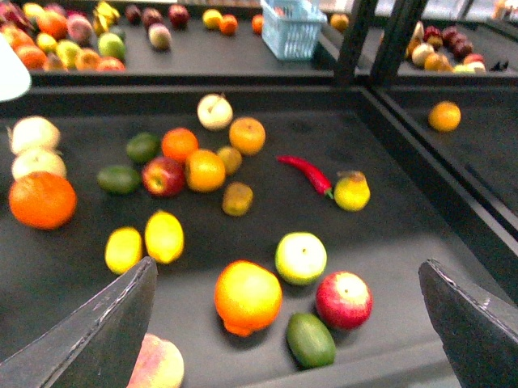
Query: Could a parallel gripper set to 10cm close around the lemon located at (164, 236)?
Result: Yep
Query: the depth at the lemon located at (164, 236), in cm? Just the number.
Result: 52.2
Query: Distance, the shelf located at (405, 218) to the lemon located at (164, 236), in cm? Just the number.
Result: 49.7
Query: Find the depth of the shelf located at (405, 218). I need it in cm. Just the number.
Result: 69.1
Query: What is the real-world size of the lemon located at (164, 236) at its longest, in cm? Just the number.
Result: 9.2
